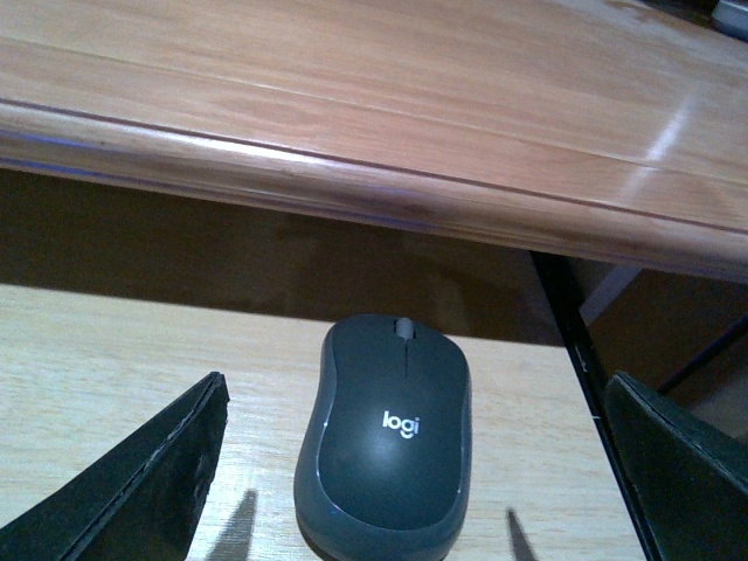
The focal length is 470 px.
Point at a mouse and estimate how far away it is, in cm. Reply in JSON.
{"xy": [382, 466], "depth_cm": 13.4}
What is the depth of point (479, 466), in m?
0.176
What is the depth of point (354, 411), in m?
0.144
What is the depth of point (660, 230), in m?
0.184
